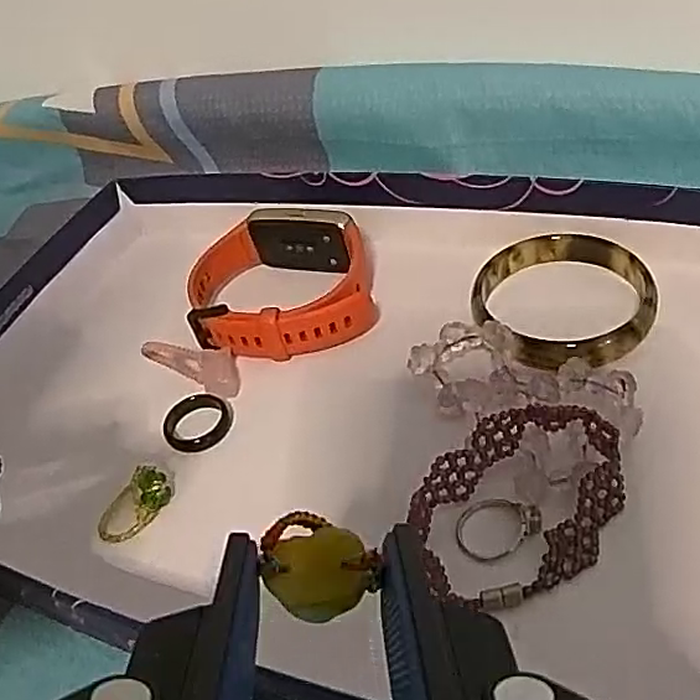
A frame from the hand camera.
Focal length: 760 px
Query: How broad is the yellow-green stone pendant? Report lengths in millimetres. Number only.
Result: 19
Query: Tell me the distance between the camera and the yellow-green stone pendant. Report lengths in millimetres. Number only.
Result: 119
